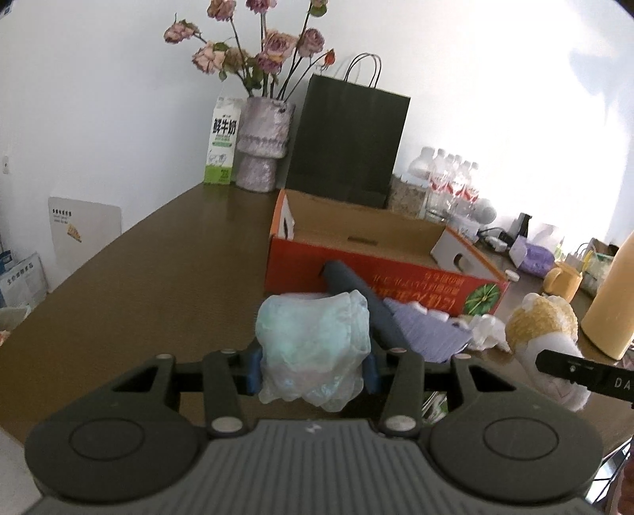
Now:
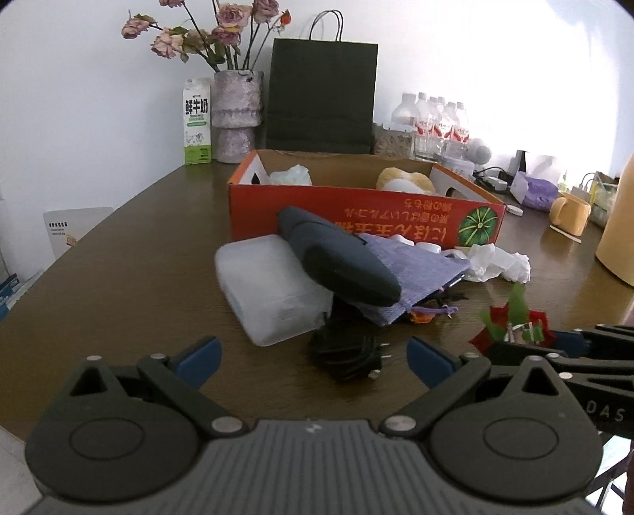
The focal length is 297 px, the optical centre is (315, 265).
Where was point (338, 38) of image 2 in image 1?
[373, 83]
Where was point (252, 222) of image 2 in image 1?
[287, 273]
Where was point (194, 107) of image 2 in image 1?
[222, 127]
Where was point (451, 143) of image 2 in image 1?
[461, 201]
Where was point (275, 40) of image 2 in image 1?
[313, 75]
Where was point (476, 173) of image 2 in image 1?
[479, 232]
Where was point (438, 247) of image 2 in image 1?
[446, 314]
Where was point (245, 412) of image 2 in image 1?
hidden
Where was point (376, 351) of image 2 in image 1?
hidden
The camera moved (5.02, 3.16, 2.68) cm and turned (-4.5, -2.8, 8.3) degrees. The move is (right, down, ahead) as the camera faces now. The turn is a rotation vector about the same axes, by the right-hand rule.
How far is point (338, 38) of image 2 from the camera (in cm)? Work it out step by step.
In image 1: (373, 83)
Lens distortion: too large to triangulate
Estimated depth ≈ 61.5 cm
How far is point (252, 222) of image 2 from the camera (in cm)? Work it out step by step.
In image 1: (287, 273)
Lens distortion: small
Corrected for the turn = (287, 273) rotated by (4.5, 2.8, -8.3) degrees = (301, 253)
Parallax in x = 301 - 252 = 49 px
Pixels from centre = 301 - 315 = -14 px
Depth = (focal length · move right - pixels from centre · move ahead) / parallax = (297 · 5.02 - (-14) · 2.68) / 49 = (1490.94 - (-37.52)) / 49 = 1528.46 / 49 = 31.2 cm
